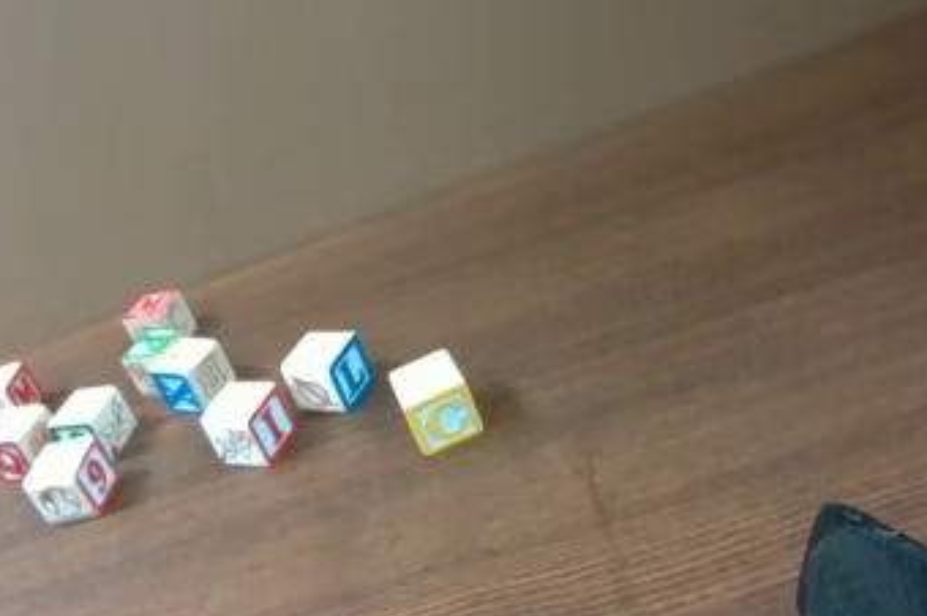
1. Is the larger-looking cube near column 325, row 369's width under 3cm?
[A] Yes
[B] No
[B]
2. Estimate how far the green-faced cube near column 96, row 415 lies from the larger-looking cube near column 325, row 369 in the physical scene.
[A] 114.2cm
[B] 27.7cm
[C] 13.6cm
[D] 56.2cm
[C]
